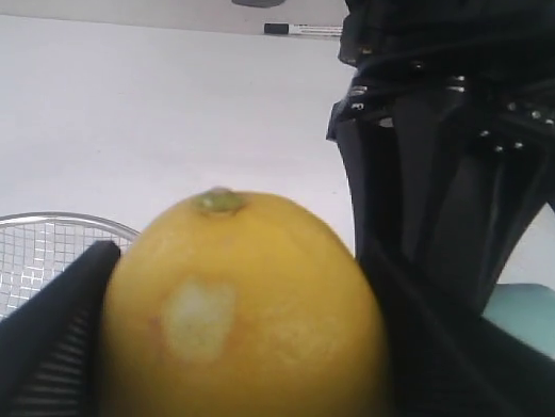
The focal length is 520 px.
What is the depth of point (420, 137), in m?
0.150
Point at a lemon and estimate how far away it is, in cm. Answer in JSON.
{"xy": [243, 316], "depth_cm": 8.0}
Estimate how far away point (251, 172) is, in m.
0.492
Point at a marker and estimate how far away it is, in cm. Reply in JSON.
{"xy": [302, 30], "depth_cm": 75.2}
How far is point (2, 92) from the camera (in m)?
0.575
